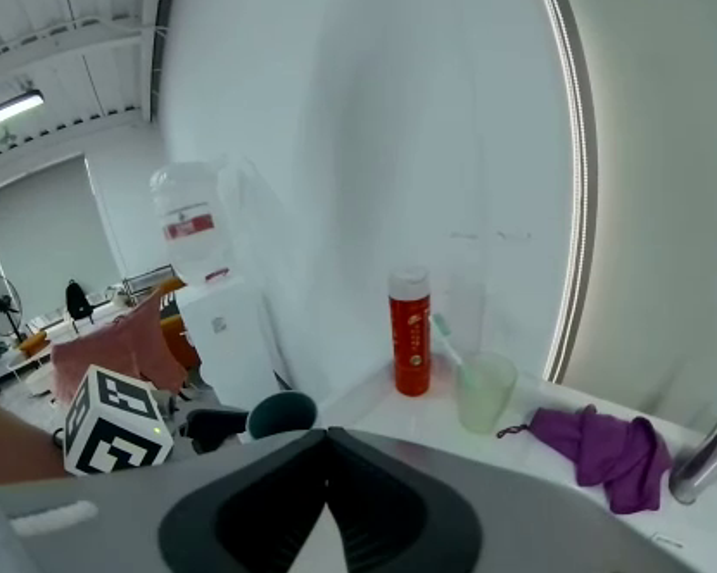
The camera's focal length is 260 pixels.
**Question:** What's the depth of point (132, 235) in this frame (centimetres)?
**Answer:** 288.4 cm

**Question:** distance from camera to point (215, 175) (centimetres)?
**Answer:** 88.0 cm

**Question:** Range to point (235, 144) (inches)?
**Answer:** 34.4 in

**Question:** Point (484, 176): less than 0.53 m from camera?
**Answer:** yep

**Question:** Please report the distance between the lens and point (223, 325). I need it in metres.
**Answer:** 0.961 m

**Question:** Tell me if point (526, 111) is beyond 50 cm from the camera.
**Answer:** nope

